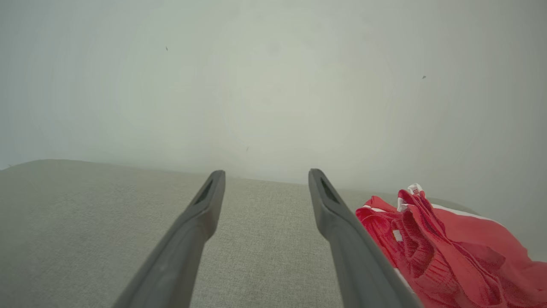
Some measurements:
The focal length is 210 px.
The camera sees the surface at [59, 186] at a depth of 390 millimetres.
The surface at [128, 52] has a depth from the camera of 504 millimetres.
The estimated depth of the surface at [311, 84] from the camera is 460 millimetres.
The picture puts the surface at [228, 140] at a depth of 555 millimetres.
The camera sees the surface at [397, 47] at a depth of 400 millimetres.
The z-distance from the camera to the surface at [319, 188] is 97 millimetres.
